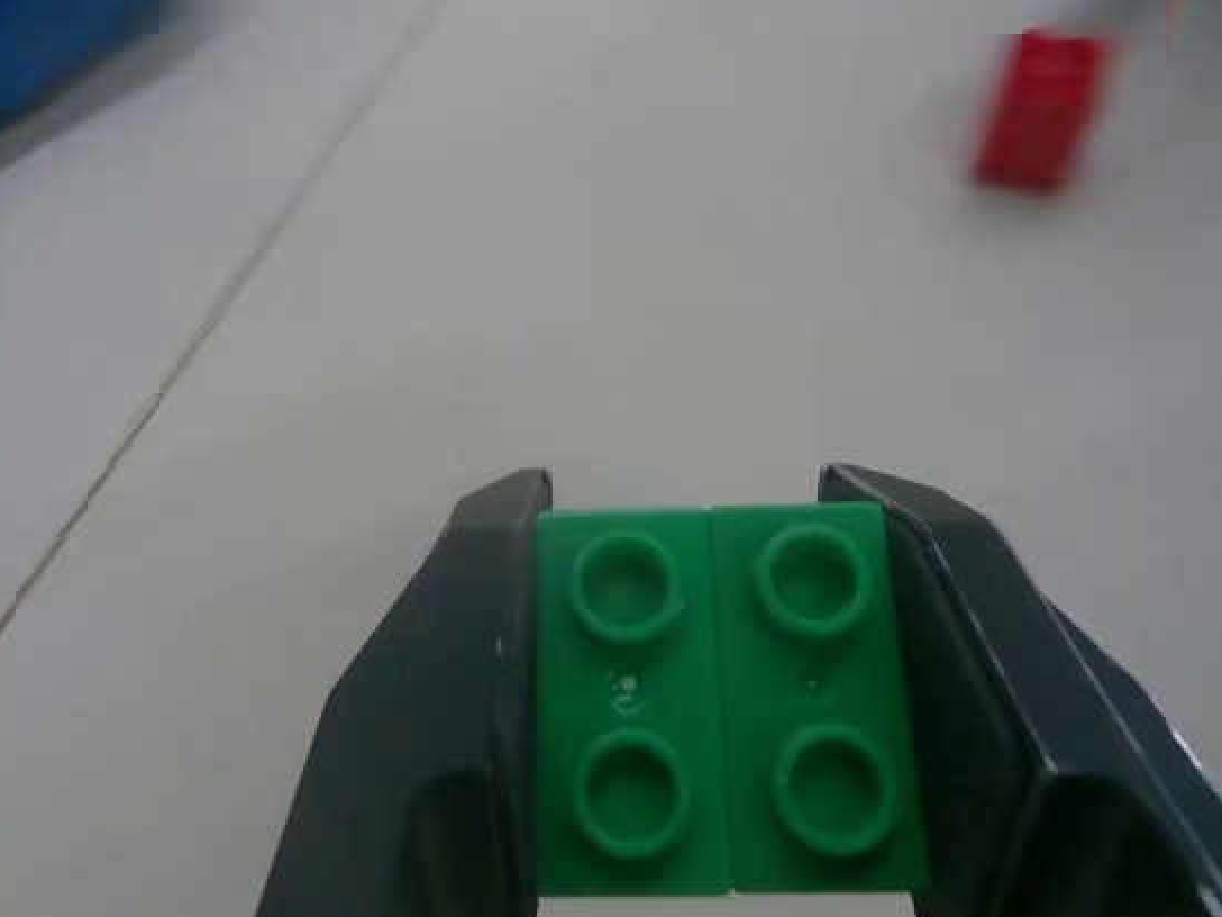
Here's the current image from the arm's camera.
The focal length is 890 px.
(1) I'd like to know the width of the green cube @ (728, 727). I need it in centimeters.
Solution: Maybe 1.5 cm.
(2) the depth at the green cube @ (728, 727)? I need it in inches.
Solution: Roughly 2.9 in.
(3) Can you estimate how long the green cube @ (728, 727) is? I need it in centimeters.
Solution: 3.1 cm, roughly.
